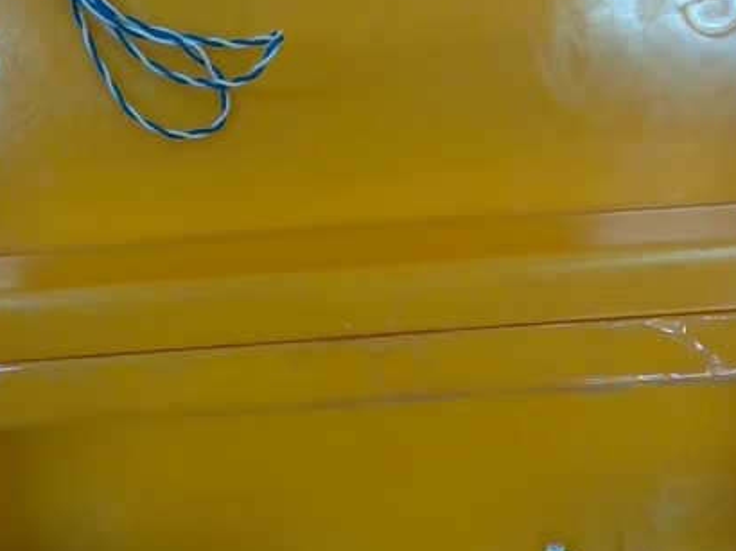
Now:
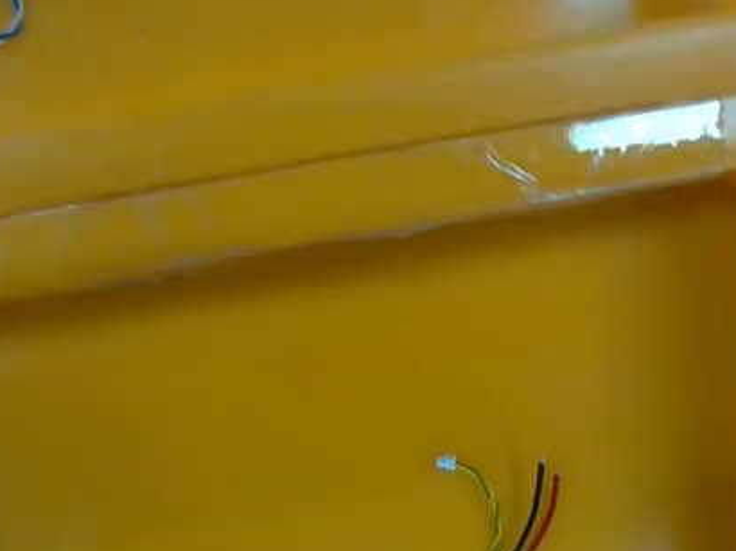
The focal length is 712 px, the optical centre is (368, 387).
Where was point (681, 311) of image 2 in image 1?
out of view
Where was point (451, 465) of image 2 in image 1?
out of view
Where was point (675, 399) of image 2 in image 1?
out of view
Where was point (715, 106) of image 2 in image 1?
out of view
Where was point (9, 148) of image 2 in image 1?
[264, 289]
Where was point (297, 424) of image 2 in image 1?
[425, 503]
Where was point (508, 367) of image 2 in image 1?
[625, 471]
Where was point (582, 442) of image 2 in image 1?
[680, 542]
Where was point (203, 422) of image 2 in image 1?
[340, 493]
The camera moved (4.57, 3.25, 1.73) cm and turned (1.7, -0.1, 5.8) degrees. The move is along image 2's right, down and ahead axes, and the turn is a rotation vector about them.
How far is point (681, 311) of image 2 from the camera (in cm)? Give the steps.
Same point in image 1: out of view, so can't triangulate
Depth by eye ≈ 21.6 cm
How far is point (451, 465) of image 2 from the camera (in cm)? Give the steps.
Same point in image 1: out of view, so can't triangulate
Depth by eye ≈ 22.3 cm
